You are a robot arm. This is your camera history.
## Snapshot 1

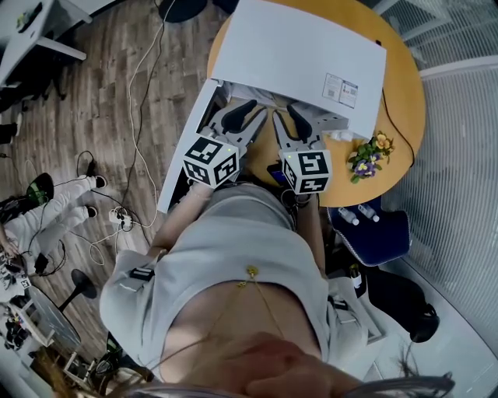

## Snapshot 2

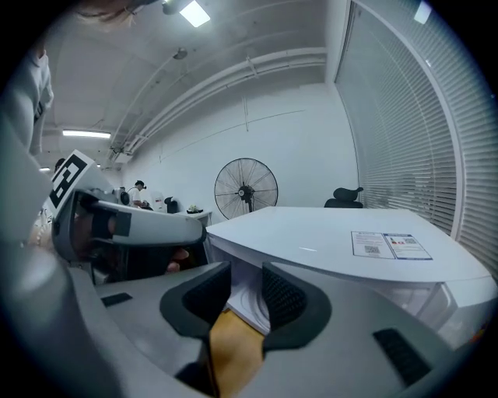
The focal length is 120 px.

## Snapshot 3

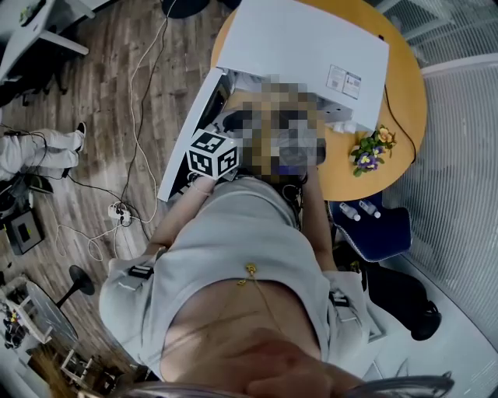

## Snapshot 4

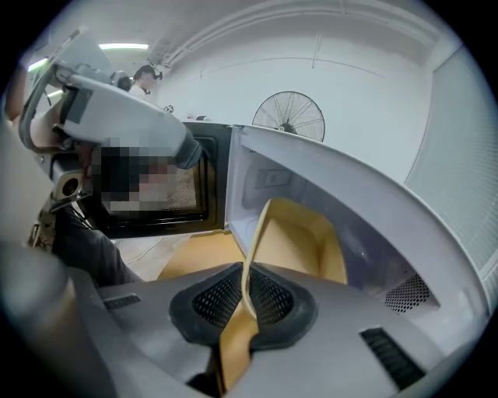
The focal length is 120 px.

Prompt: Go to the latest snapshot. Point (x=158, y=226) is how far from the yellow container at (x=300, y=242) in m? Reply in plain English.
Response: Just about 0.28m.

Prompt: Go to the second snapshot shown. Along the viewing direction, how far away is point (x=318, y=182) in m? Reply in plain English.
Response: 1.32m, roughly.

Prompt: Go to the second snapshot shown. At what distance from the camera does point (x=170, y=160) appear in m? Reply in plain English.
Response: Point (x=170, y=160) sits about 2.35m away.

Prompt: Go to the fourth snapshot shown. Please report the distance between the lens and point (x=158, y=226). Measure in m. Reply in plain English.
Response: That's 0.22m.

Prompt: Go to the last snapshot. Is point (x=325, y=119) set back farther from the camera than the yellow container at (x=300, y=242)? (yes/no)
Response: Yes

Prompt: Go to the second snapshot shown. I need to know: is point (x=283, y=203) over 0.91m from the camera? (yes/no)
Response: Yes

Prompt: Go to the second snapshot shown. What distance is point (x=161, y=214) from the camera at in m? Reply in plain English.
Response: Roughly 0.08m from the viewpoint.

